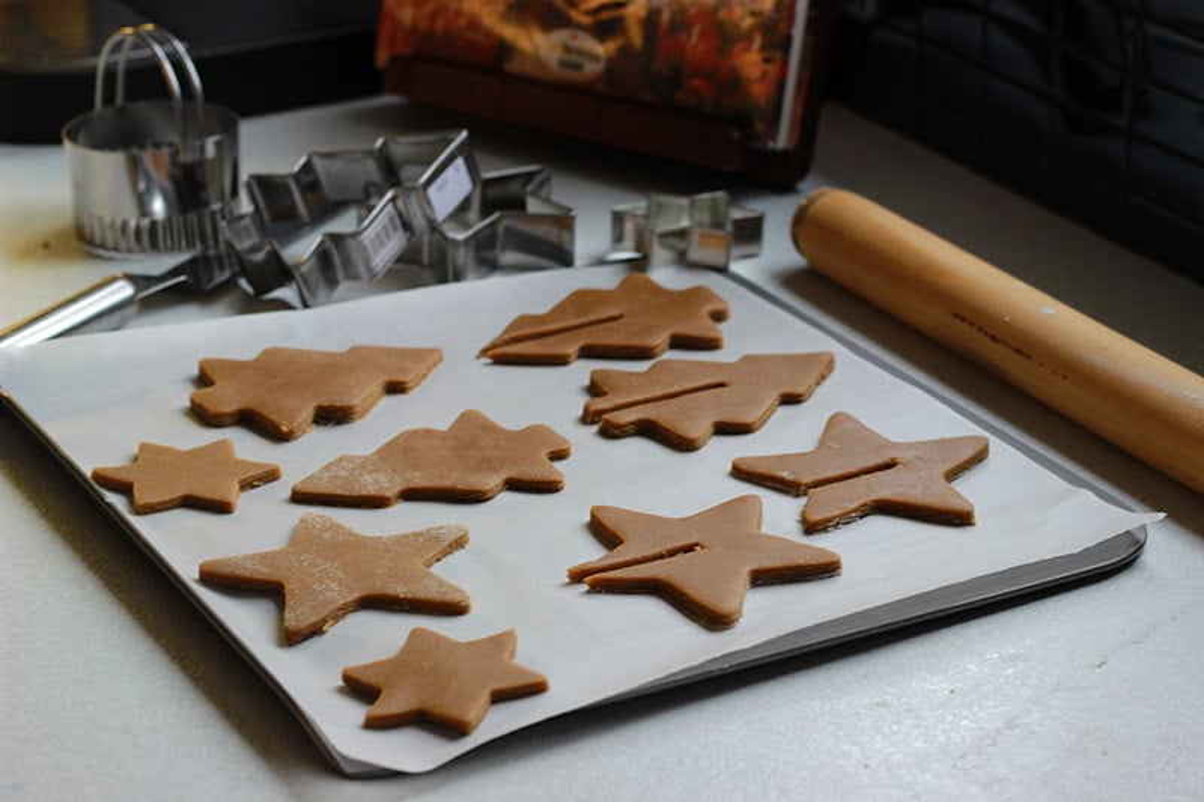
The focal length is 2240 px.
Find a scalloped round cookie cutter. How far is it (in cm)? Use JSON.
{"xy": [152, 157], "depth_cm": 77.3}
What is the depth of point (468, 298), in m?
0.76
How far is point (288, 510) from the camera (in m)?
0.64
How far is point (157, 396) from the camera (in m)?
0.69
